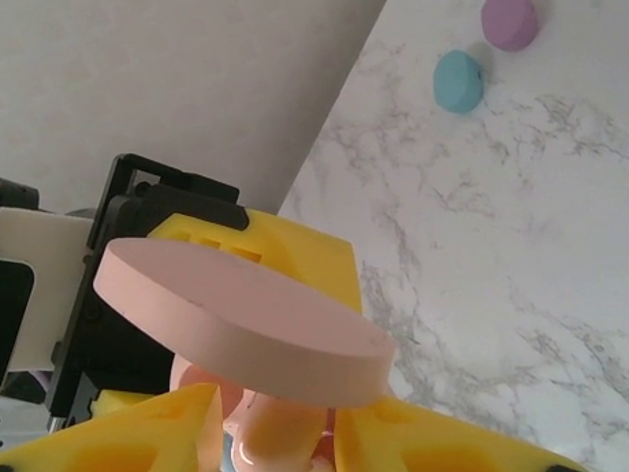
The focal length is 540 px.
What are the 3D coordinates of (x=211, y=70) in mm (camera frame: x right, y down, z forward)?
(-132, -211, 670)

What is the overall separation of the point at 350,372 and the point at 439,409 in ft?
1.368

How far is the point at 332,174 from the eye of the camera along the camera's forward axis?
66.3cm

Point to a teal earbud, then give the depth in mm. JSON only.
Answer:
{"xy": [458, 81], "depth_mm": 494}

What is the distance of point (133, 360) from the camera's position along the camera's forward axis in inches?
6.56

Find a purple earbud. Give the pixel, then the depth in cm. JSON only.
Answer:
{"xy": [509, 15], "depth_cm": 46.4}

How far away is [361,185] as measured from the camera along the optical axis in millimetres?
613

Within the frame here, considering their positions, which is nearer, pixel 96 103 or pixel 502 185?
pixel 502 185

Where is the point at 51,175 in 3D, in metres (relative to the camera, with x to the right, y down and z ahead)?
(-0.326, -0.074, 0.644)

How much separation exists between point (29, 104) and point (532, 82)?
529mm

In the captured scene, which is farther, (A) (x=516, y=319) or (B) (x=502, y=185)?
(B) (x=502, y=185)

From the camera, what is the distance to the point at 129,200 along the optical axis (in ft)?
0.523

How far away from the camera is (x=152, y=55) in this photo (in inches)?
24.70

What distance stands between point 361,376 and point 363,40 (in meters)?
0.733

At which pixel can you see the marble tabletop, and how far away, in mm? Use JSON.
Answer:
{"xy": [553, 227], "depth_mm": 418}

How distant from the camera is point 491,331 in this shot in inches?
17.32

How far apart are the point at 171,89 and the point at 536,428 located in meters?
0.532

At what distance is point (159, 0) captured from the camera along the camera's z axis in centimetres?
60.0

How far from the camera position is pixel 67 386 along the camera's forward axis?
161 millimetres

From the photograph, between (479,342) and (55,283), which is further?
(479,342)
